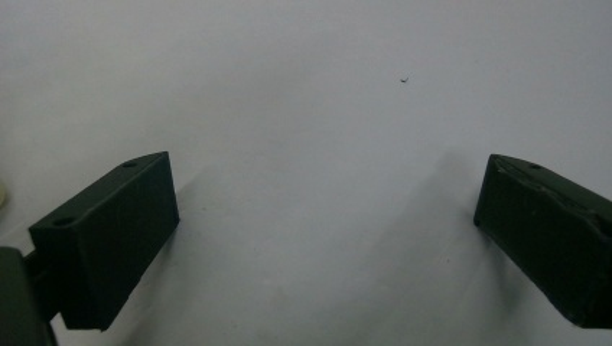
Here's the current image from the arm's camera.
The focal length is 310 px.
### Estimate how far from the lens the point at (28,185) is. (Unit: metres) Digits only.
0.100

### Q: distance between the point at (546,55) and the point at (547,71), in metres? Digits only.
0.009

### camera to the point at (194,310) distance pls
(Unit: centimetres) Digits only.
8.6

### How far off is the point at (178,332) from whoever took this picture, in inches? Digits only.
3.3

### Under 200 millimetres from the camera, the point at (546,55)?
Yes.

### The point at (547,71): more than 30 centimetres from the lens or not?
No.

